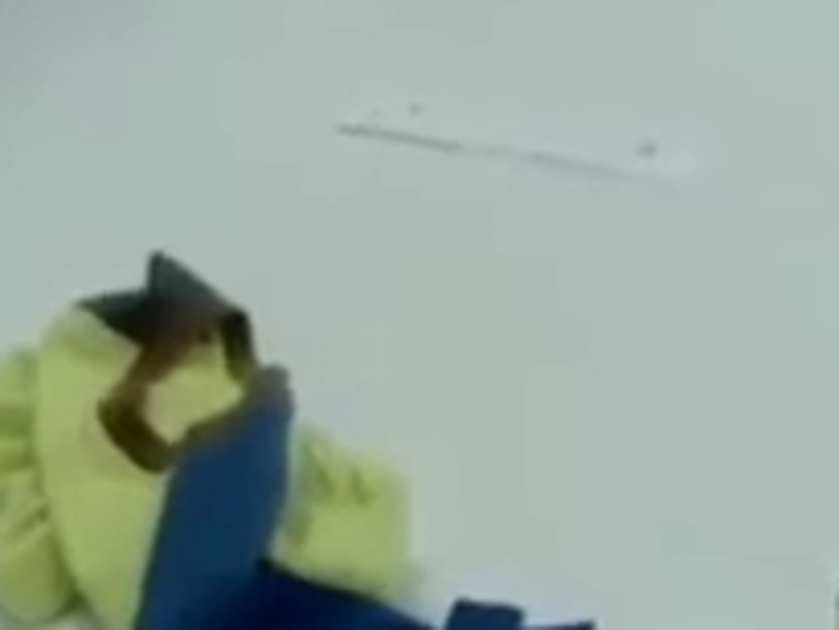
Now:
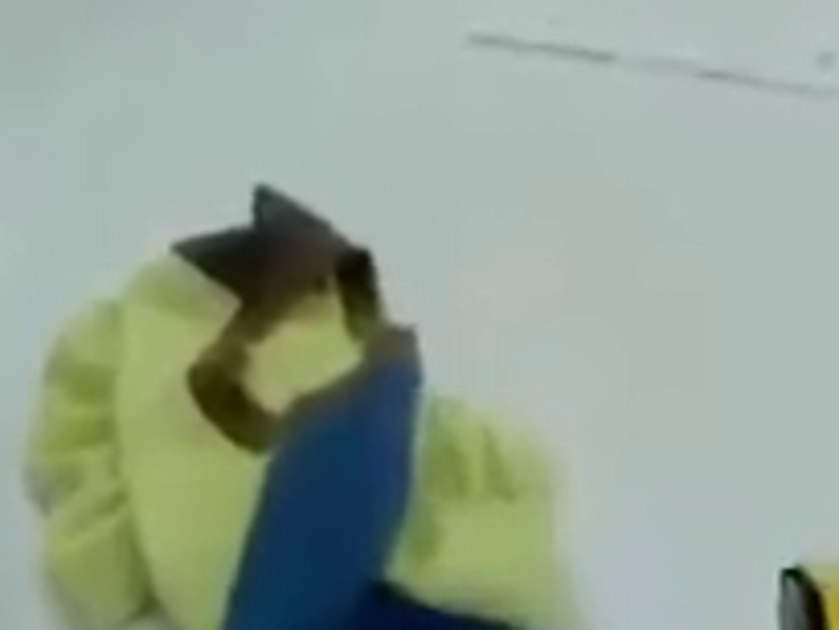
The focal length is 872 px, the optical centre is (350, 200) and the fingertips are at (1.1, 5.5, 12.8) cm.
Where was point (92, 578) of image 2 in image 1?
[20, 583]
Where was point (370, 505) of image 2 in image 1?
[254, 508]
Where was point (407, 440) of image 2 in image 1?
[283, 459]
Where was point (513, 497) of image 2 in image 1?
[369, 500]
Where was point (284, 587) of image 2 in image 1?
[190, 569]
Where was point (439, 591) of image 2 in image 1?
[310, 567]
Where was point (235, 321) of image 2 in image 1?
[136, 365]
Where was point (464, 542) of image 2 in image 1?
[330, 531]
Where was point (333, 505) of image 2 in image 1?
[223, 509]
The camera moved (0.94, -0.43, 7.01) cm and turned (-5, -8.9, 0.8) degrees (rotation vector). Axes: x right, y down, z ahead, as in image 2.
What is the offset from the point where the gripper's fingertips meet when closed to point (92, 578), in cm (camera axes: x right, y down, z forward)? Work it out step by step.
Same point in image 1: (20, 583)
Lens distortion: too large to triangulate
Depth ≈ 29.5 cm
Right of the camera ≈ -9.7 cm
Down from the camera ≈ 14.2 cm
From the fingertips = (right, down, depth) − fingertips = (-9.7, 14.2, 29.5) − (1.1, 5.5, 12.8) = (-10.8, 8.7, 16.7) cm
Between the fingers? no
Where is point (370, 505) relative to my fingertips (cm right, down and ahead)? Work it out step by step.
Same point in image 1: (254, 508)
Lens distortion: small
Without the rotation = (254, 508) rotated by (5, 8.9, -0.8) degrees = (394, 424)
Parallax in y = 424 − 505 = -81 px
Pixels from centre = 424 − 200 = 224 px
Depth = (focal length × move down − pixels from centre × move ahead) / parallax = (872 × (-0.43) − 224 × 7.01) / (-81) = (-374.96 − 1570.24) / (-81) = -1945.2 / (-81) = 24.0 cm
Right of the camera ≈ 0.6 cm
Down from the camera ≈ 8.8 cm
From the fingertips = (right, down, depth) − fingertips = (0.6, 8.8, 24.0) − (1.1, 5.5, 12.8) = (-0.5, 3.3, 11.2) cm
Between the fingers? no
